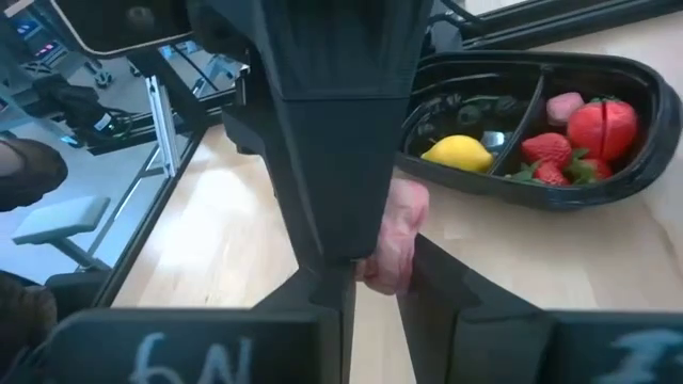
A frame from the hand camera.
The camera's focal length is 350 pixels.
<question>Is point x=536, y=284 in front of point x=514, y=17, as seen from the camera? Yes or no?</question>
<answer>yes</answer>
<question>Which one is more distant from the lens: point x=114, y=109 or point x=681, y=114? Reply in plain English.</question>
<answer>Point x=114, y=109, I'd say.</answer>
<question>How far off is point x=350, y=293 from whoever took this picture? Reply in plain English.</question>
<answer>Around 7.7 centimeters.</answer>
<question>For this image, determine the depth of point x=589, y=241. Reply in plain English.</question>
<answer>It's about 24.4 centimeters away.</answer>
